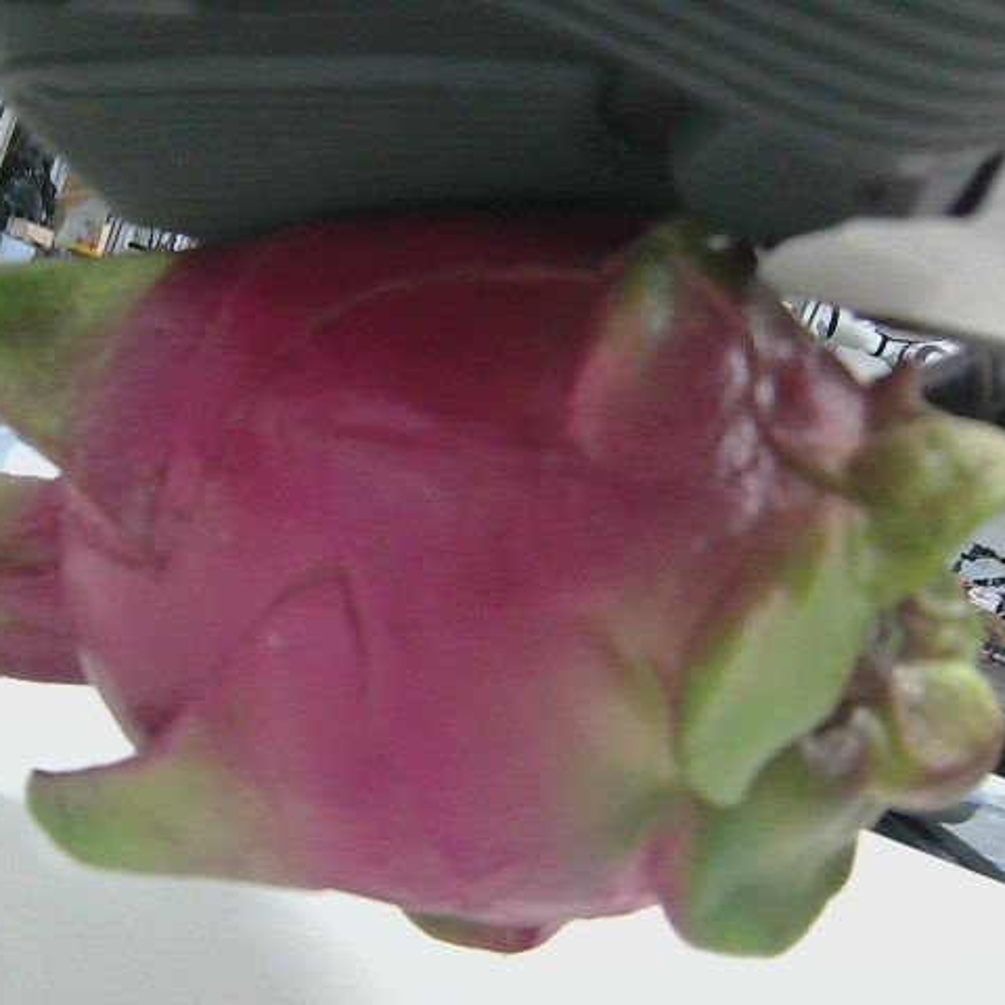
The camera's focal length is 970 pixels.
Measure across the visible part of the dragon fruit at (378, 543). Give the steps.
True size ≈ 7.2 cm
Opposite edges: (373, 897), (384, 218)
Size in the image = sqrt((384 - 373)^2 + (897 - 218)^2) = 679 px
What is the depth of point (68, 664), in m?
0.13
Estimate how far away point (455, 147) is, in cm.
8.8
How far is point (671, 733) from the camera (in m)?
0.09
